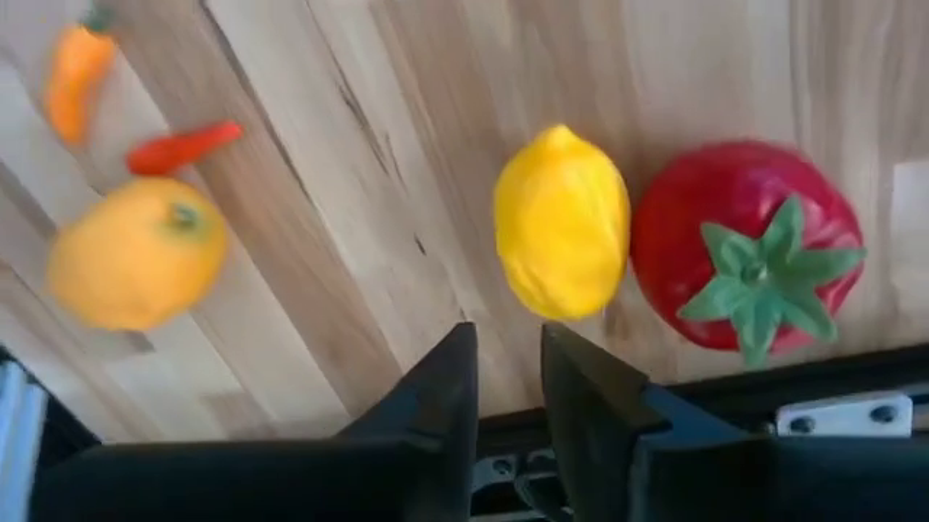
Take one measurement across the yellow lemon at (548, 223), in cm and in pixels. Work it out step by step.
True size: about 4.5 cm
Opposite edges: (494, 223), (629, 223)
Size in the image = 629 - 494 = 135 px
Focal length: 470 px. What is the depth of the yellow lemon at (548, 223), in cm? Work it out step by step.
Distance from the camera = focal length * true size / size in the image = 470 * 4.5 / 135 = 15.7 cm
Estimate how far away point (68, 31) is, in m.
0.177
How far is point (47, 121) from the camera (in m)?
0.196
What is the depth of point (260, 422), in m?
0.273
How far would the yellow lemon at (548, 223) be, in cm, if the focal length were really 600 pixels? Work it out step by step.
Distance from the camera = focal length * true size / size in the image = 600 * 4.5 / 135 = 20.0 cm
